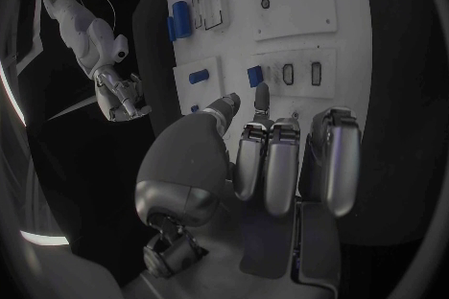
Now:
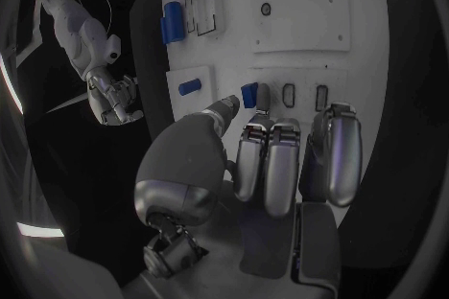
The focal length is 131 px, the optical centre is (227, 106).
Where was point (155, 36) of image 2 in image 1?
[161, 36]
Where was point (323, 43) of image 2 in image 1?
[314, 27]
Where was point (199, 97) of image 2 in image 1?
[206, 86]
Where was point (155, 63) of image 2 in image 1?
[161, 61]
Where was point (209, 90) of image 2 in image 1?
[216, 78]
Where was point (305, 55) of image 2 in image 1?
[300, 39]
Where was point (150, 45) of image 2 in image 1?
[155, 44]
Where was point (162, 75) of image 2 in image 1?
[167, 73]
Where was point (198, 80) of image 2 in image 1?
[206, 71]
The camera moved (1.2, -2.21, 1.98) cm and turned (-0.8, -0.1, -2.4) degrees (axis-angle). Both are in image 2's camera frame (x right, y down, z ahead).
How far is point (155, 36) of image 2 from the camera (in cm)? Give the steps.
Match in image 1: (161, 36)
Lens distortion: too large to triangulate
Depth ~ 29.4 cm
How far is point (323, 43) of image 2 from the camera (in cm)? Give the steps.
Match in image 1: (314, 27)
Lens distortion: too large to triangulate
Depth ~ 9.8 cm
